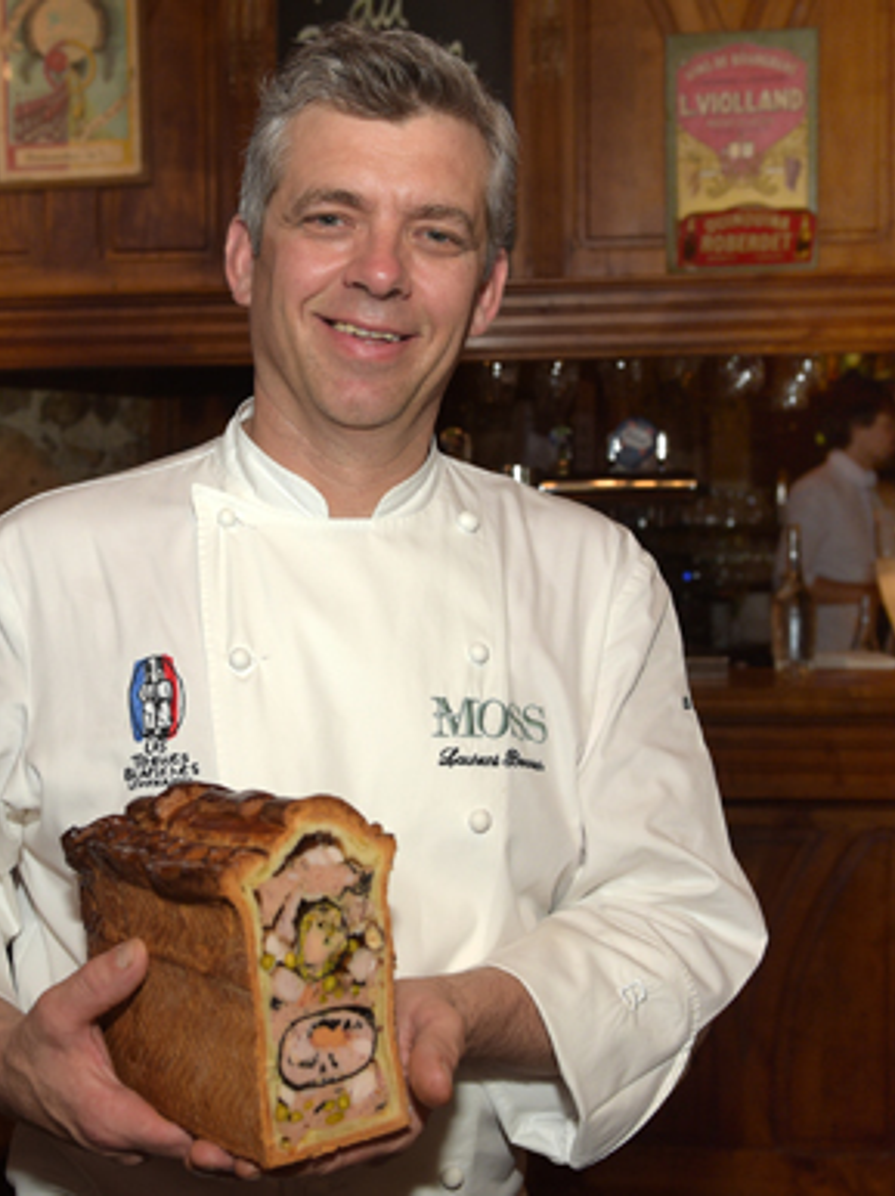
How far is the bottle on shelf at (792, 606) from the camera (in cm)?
364.5
